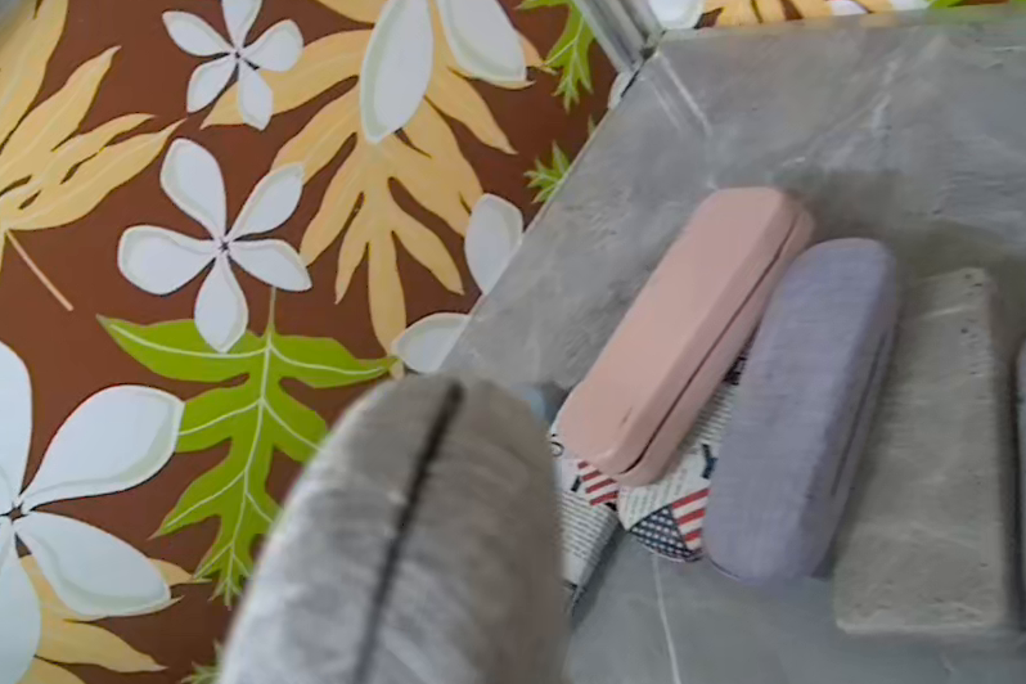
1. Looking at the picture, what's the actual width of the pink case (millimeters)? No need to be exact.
64
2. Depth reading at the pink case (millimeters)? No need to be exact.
437
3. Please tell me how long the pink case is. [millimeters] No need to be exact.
160
